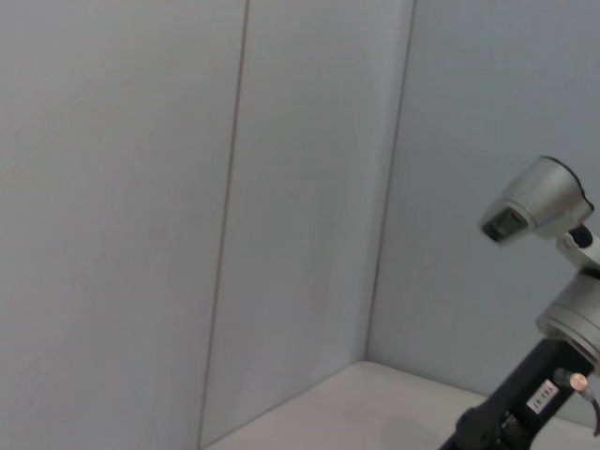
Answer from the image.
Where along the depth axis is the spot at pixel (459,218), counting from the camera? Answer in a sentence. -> The estimated depth of the spot at pixel (459,218) from the camera is 74.4 cm.
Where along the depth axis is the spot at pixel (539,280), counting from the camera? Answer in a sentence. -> The estimated depth of the spot at pixel (539,280) from the camera is 70.2 cm.
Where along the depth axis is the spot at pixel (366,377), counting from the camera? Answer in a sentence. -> The estimated depth of the spot at pixel (366,377) from the camera is 77.2 cm.
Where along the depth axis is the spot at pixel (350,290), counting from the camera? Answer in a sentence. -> The estimated depth of the spot at pixel (350,290) from the camera is 73.9 cm.
